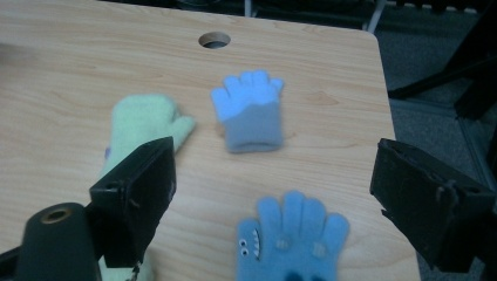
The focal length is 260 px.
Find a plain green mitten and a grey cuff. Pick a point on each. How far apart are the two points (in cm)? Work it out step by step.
Plain green mitten: pixel (143, 123), depth ≈ 25.5 cm
Grey cuff: pixel (249, 110), depth ≈ 27.8 cm
Gap in the image plane ≈ 10.7 cm
Depth gap = 27.8 - 25.5 = 2.3 cm
Straight-line distance = √(gap in the image plane² + depth gap²) = √(10.7² + 2.3²) = 10.9 cm
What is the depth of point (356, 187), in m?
0.235
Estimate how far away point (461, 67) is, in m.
1.027
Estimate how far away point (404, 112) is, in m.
1.166
